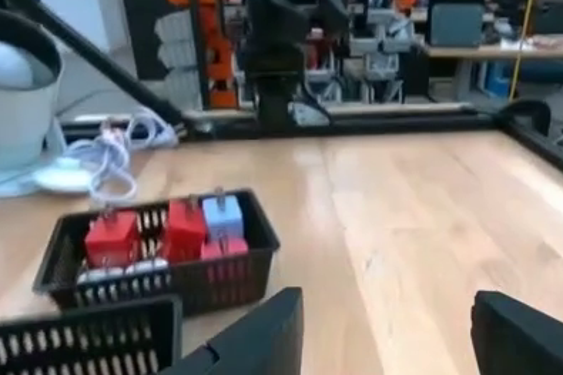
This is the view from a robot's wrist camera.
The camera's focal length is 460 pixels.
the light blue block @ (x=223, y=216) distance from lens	0.351 m
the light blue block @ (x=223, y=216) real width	0.027 m
